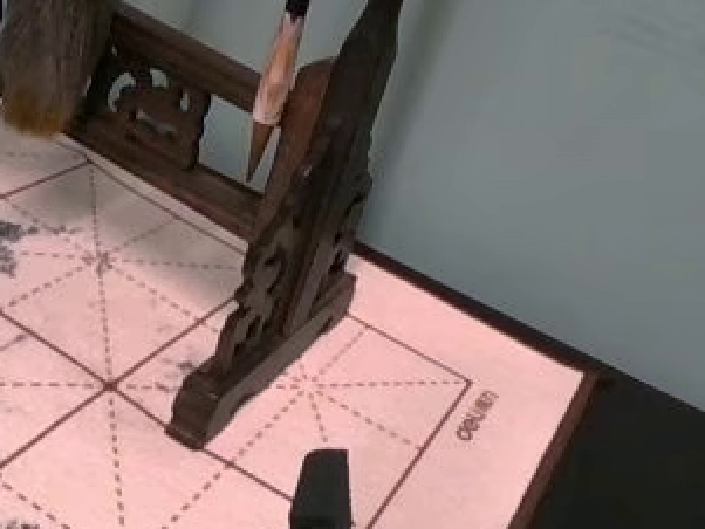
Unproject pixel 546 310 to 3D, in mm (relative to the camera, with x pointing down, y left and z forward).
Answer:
(22, -92, 433)

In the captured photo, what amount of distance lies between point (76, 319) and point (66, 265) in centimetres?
3.1

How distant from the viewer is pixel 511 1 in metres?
0.38

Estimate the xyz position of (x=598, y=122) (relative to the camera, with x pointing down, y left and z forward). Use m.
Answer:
(-0.061, -0.106, 0.387)

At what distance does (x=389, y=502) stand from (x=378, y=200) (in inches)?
6.68

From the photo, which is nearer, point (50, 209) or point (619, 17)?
point (619, 17)

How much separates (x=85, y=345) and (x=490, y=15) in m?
0.21

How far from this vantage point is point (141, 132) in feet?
1.12

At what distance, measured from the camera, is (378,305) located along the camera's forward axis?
407mm

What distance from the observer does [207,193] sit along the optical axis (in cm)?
33.5

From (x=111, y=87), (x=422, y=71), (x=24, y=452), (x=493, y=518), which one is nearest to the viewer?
(x=24, y=452)

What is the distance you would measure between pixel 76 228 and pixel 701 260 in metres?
0.27

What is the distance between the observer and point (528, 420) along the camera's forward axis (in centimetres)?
36.9

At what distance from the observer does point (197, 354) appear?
0.35 metres

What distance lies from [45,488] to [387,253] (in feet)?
0.68

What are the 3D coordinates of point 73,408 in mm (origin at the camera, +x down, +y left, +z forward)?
(45, 88, 317)

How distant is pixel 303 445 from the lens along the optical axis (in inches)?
12.96

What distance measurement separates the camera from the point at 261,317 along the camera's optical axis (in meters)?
0.32

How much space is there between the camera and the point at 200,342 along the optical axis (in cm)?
35.7

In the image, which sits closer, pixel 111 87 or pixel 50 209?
pixel 111 87

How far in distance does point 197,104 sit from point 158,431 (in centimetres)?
11.0

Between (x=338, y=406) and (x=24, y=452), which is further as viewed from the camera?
(x=338, y=406)

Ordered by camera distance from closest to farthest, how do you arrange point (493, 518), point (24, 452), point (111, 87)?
point (24, 452) < point (493, 518) < point (111, 87)
